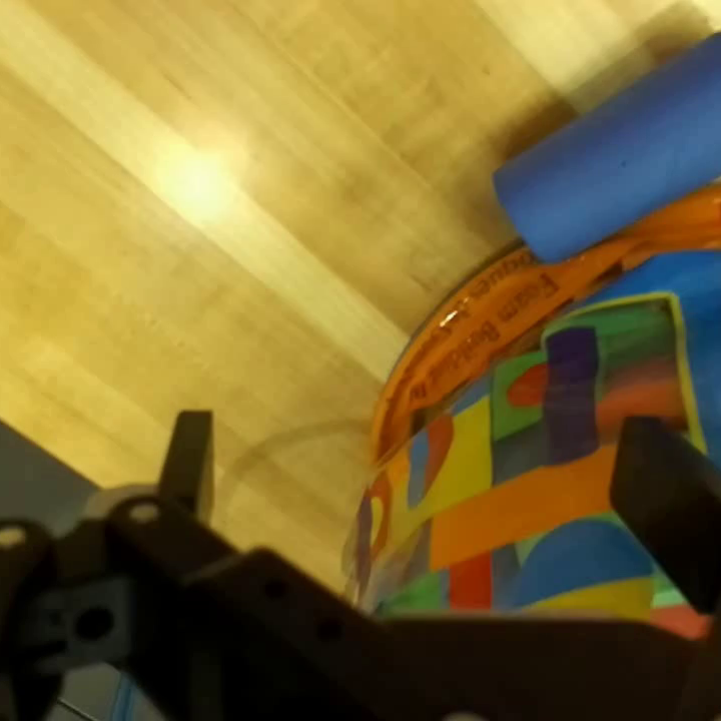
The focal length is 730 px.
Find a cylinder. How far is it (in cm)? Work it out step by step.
Position in the image: (642, 149)
Edges: (607, 101), (667, 203)
Span in pixels = √((667 - 607)² + (203 - 101)²) = 118 px
Physical span ≈ 3.5 cm
Depth = focal length × physical span / span in pixels = 730 × 3.5 / 118 = 21.7 cm
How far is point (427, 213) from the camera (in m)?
0.277
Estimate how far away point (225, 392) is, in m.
0.354
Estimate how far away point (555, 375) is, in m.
0.224
